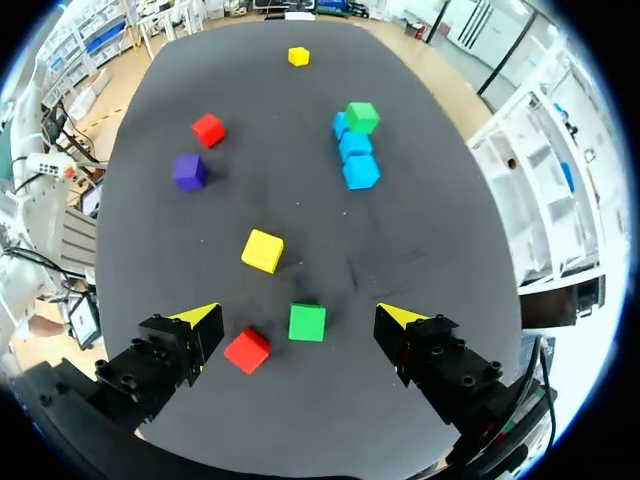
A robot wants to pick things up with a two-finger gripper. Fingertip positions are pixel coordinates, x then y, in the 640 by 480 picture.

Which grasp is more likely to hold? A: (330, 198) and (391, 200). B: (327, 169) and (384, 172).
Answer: B

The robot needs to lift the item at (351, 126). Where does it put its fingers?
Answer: [[331, 138], [386, 135]]

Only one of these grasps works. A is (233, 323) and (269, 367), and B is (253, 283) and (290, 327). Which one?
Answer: A

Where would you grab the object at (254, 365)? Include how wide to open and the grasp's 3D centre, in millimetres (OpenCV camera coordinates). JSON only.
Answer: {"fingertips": [[229, 329], [270, 363]], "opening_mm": 52, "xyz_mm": [-55, 111, 179]}

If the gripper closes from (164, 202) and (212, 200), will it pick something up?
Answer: No

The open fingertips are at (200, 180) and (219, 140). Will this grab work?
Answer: No

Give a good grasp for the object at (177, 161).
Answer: [[183, 202], [203, 153]]

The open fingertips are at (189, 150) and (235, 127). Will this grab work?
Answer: Yes

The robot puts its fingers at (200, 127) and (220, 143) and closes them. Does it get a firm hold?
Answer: Yes

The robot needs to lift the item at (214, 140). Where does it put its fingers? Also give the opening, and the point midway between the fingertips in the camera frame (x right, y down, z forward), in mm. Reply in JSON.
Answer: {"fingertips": [[192, 151], [224, 120]], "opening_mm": 65, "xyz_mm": [-131, -132, 242]}

